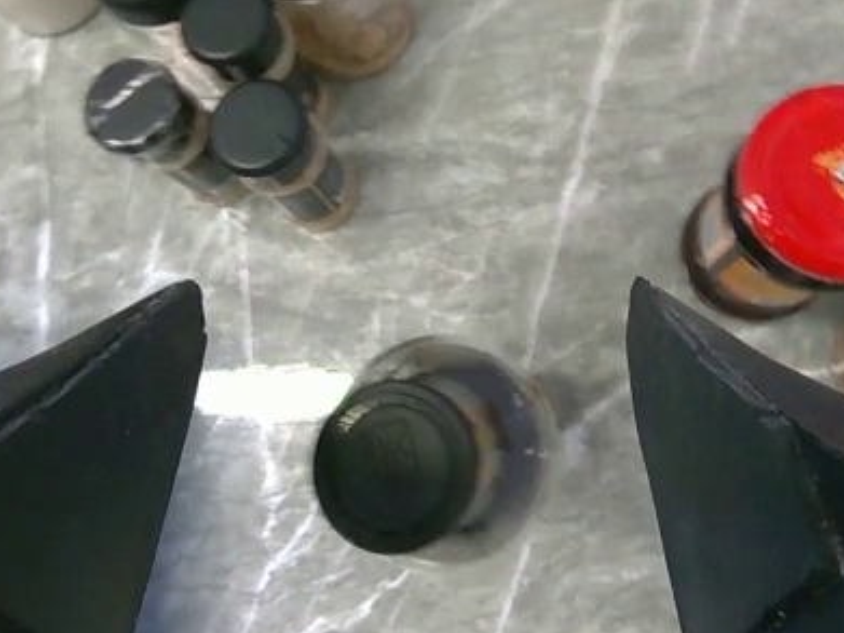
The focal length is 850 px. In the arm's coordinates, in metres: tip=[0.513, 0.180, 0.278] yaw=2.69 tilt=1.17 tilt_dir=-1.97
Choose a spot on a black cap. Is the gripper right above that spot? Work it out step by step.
Black cap: pixel (396, 456)
Going straight down, the gripper lands at: (503, 396)
Error right in the image ≈ -0.005 m
Error up in the image ≈ -0.026 m
Image right, in the arm's axes = (cos(yaw), sin(yaw)) = (cos(2.69), sin(2.69)) = (-0.900, 0.436)
Image up, in the arm's axes = (-sin(yaw), cos(yaw)) = (-0.436, -0.900)
Move = error right × image right + error up × image up = -0.005 × (-0.900, 0.436) + (-0.026) × (-0.436, -0.900) = (0.016, 0.021) m
New position = tip + move = (0.513, 0.180) + (0.016, 0.021) = (0.529, 0.201) m
Length of the move = √(0.016² + 0.021²) = 0.026 m
Lined up (within 0.02 m)? 0.026 ≥ 0.02, so no
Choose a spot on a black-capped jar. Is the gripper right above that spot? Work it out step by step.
Black-capped jar: pixel (266, 137)
Going straight down, the gripper lands at: (503, 396)
Error right in the image ≈ -0.084 m
Error up in the image ≈ 0.091 m
Image right, in the arm's axes = (cos(yaw), sin(yaw)) = (cos(2.69), sin(2.69)) = (-0.900, 0.436)
Image up, in the arm's axes = (-sin(yaw), cos(yaw)) = (-0.436, -0.900)
Move = error right × image right + error up × image up = -0.084 × (-0.900, 0.436) + 0.091 × (-0.436, -0.900) = (0.036, -0.119) m
New position = tip + move = (0.513, 0.180) + (0.036, -0.119) = (0.549, 0.061) m
Length of the move = √(0.036² + (-0.119)²) = 0.124 m
Lined up (within 0.02 m)? 0.124 ≥ 0.02, so no
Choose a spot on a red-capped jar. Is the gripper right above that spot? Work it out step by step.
Red-capped jar: pixel (834, 197)
Going straight down, the gripper lands at: (503, 396)
Error right in the image ≈ 0.115 m
Error up in the image ≈ 0.054 m
Image right, in the arm's axes = (cos(yaw), sin(yaw)) = (cos(2.69), sin(2.69)) = (-0.900, 0.436)
Image up, in the arm's axes = (-sin(yaw), cos(yaw)) = (-0.436, -0.900)
Move = error right × image right + error up × image up = 0.115 × (-0.900, 0.436) + 0.054 × (-0.436, -0.900) = (-0.127, 0.002) m
New position = tip + move = (0.513, 0.180) + (-0.127, 0.002) = (0.386, 0.182) m
Length of the move = √((-0.127)² + 0.002²) = 0.127 m
Lined up (within 0.02 m)? 0.127 ≥ 0.02, so no
